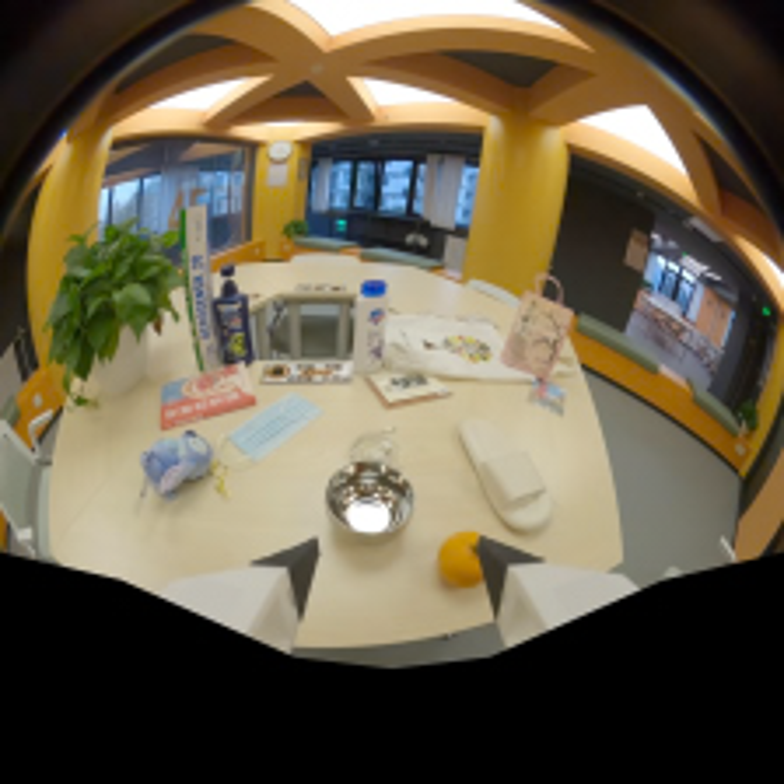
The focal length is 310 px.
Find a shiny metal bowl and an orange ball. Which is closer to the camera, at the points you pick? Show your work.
Shiny metal bowl: pixel (369, 498), depth ≈ 41.2 cm
Orange ball: pixel (460, 558), depth ≈ 31.2 cm
Comparison: 31.2 < 41.2
Answer: orange ball
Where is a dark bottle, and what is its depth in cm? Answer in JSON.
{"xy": [232, 320], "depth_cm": 59.4}
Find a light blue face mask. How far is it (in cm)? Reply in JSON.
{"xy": [274, 425], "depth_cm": 52.9}
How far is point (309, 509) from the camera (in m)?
0.41
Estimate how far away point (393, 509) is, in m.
0.40
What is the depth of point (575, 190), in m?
3.04
